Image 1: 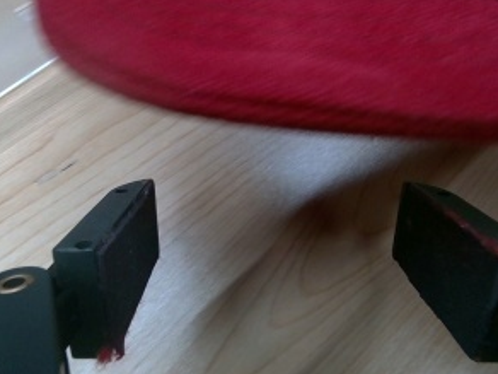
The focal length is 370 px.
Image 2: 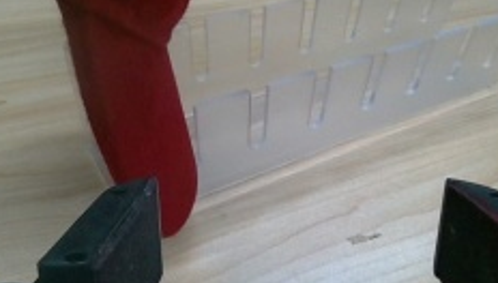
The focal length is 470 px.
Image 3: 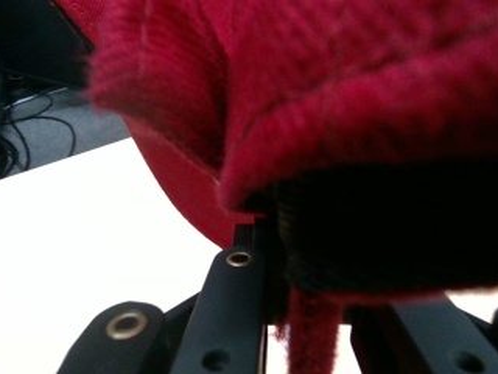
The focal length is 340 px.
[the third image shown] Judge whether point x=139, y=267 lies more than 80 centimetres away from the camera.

no

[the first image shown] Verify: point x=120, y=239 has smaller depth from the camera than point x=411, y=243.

yes

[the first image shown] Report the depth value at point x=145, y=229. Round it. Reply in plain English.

It's about 9 centimetres away.

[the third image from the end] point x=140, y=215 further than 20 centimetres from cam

no

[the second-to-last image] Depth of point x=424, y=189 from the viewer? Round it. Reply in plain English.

32 centimetres, roughly.

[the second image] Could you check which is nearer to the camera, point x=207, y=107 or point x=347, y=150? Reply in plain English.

Point x=207, y=107 is closer.

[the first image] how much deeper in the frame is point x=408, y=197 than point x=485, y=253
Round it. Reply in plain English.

3 centimetres.

